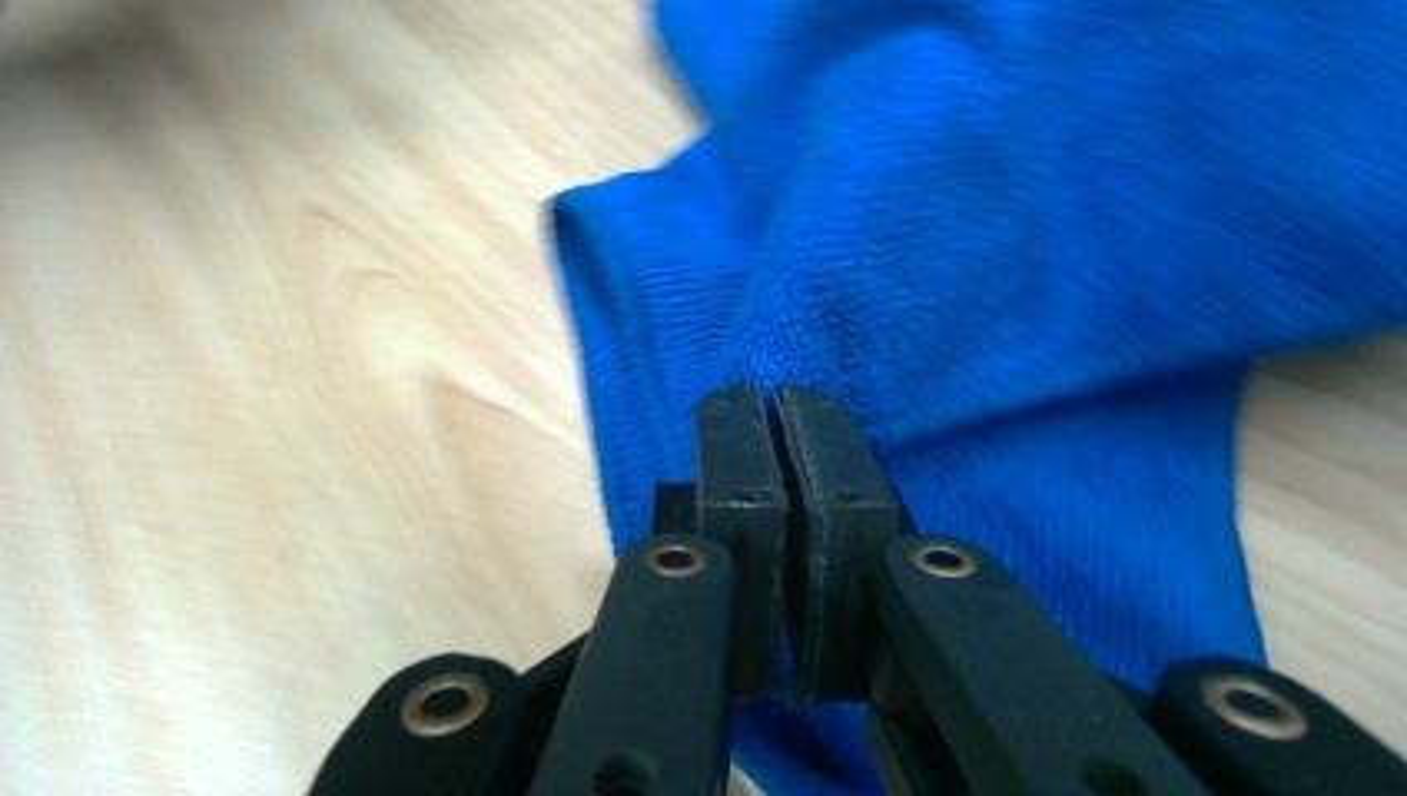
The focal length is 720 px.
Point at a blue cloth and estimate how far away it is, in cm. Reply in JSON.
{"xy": [1013, 207], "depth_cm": 13.2}
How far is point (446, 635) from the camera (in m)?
0.129
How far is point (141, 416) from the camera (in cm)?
16.2
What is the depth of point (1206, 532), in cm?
10.0
